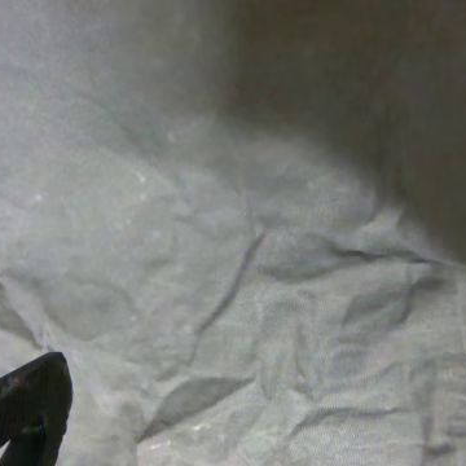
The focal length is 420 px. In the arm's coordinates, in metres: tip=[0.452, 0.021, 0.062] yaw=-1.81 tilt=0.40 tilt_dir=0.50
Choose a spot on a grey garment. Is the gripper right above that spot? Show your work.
Grey garment: at (255, 199)
Spot straight below the gripper: (325, 296)
Error right in the picture ≈ -0.029 m
Error up in the picture ≈ 0.037 m
Picture right, in the arm's axes = (cos(yaw), sin(yaw)) = (cos(-1.81), sin(-1.81)) = (-0.237, -0.972)
Picture up, in the arm's axes = (-sin(yaw), cos(yaw)) = (0.972, -0.237)
Move = error right · picture right + error up · picture up = -0.029 · (-0.237, -0.972) + 0.037 · (0.972, -0.237) = (0.043, 0.019) m
Goal = tip + move = (0.452, 0.021) + (0.043, 0.019) = (0.495, 0.040) m
Length of the move = √(0.043² + 0.019²) = 0.047 m
Lined up (within 0.02 m)? 0.047 ≥ 0.02, so no
